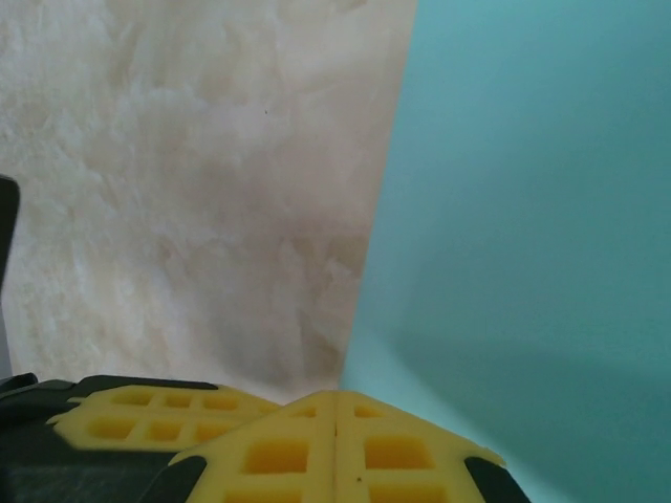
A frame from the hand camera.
Prompt: What's the camera's distance to the paper @ (525, 210) (mm)? Roughly is fine. Tell me briefly.
Response: That's 94 mm.

Prompt: What's the camera's distance to the point at (455, 39) (mm)? Roughly is fine. Tell me briefly.
Response: The point at (455, 39) sits about 98 mm away.

Prompt: What's the as-the-crow-flies distance from the point at (579, 237) to the paper @ (525, 210) (mm)? Roughly is fine. Tell me briefly.
Response: My estimate is 13 mm.

Prompt: Which is closer to where the photo was taken from, the point at (514, 434) or the point at (50, 466)? Tell me briefly.
Response: That's the point at (50, 466).

Prompt: Distance, the point at (250, 153) to the point at (514, 434) (mm)? Roughly is fine. Tell me briefly.
Response: Approximately 122 mm.

